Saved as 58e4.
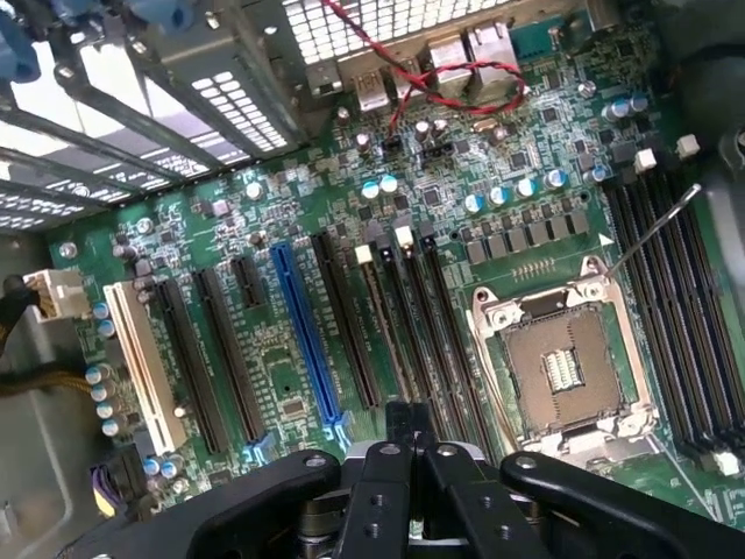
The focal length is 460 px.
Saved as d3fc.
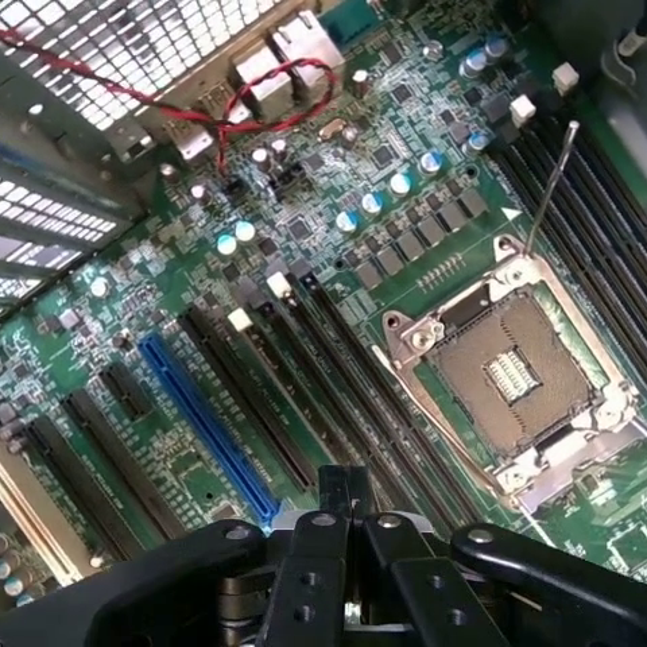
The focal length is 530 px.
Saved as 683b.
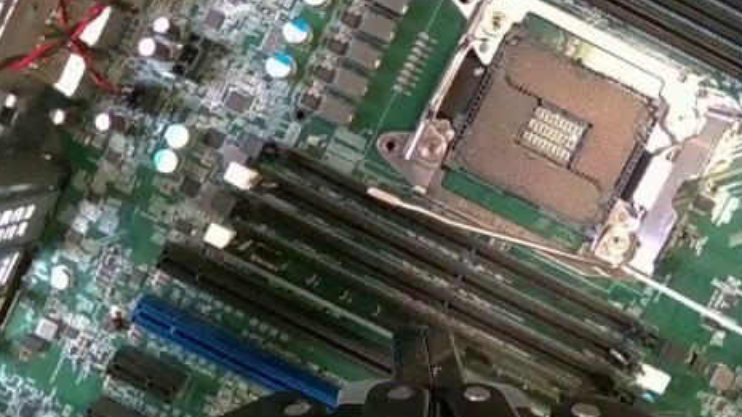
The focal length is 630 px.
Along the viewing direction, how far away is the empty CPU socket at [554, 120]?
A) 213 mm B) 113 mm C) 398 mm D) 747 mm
A)

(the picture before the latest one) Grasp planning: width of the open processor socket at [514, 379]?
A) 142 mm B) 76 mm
B)

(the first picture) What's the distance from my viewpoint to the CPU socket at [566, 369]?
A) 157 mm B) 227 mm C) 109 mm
B)

